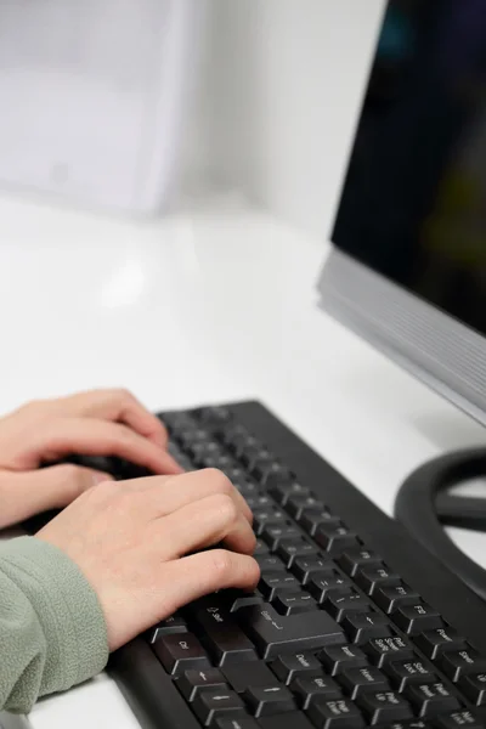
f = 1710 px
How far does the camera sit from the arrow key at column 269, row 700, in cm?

53.5 centimetres

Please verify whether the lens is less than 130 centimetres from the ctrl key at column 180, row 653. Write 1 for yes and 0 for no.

1

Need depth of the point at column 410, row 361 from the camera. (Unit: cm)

72.4 centimetres

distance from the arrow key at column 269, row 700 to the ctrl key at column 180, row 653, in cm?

4.0 centimetres

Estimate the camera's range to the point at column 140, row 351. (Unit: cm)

82.8 centimetres

